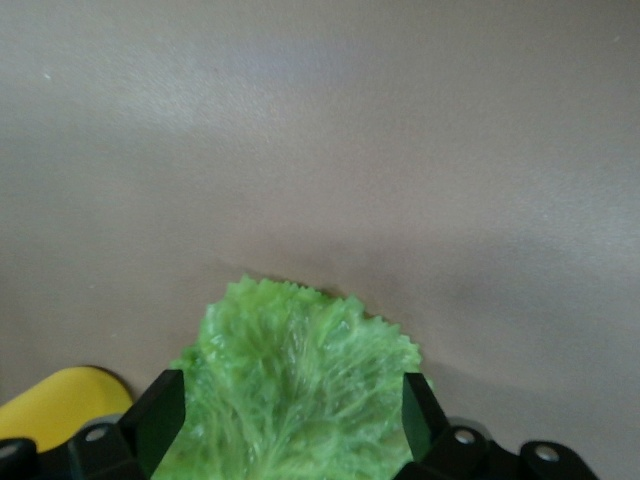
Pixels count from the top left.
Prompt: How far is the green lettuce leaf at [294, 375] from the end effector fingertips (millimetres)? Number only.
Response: 5

